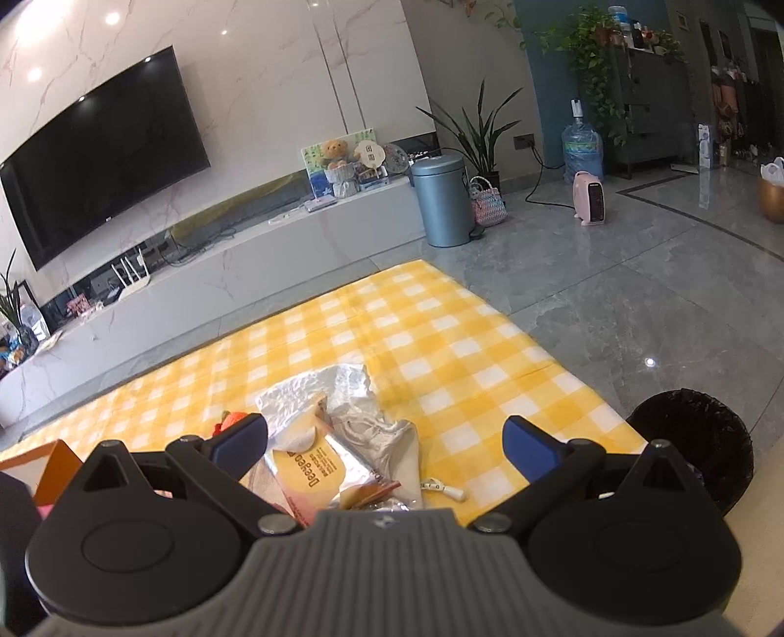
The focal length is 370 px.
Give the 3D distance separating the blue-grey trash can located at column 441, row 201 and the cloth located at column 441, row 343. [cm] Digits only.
127
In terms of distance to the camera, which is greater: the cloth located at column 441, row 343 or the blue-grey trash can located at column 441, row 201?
blue-grey trash can
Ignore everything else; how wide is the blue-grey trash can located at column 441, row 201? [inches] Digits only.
9
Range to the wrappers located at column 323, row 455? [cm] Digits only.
27
